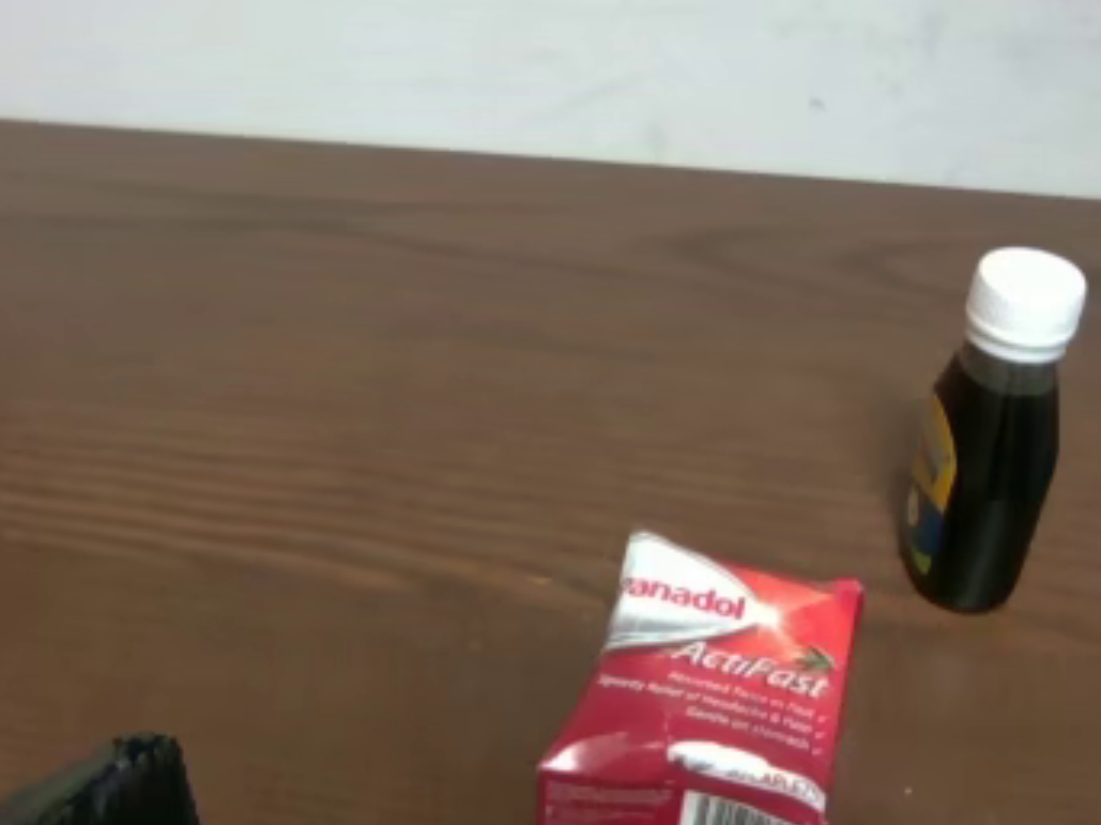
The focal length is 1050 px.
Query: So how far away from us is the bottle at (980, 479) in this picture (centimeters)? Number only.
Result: 29.6
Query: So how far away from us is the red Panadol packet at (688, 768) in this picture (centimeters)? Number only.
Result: 24.0
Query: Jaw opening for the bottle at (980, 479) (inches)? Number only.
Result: 1.5
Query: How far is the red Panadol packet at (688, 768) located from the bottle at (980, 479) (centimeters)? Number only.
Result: 11.9
